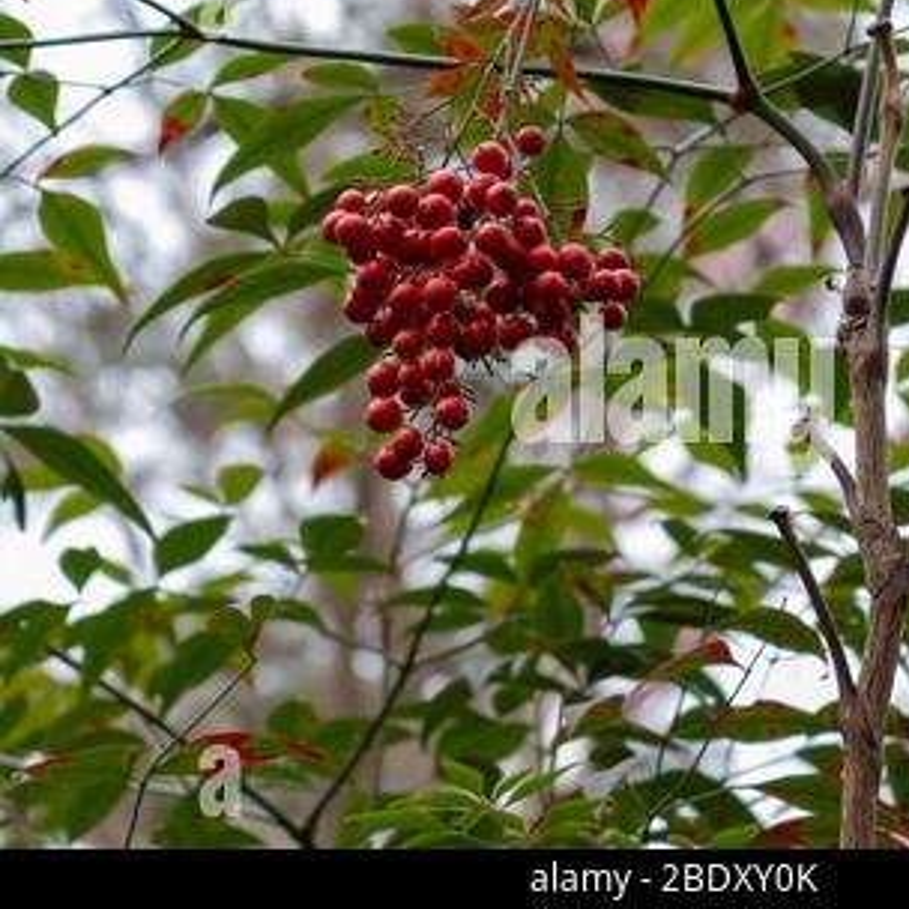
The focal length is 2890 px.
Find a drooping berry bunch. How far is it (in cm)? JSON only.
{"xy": [461, 291], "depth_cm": 98.3}
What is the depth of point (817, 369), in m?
1.217
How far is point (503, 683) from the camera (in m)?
1.308
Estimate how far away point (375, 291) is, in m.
1.000
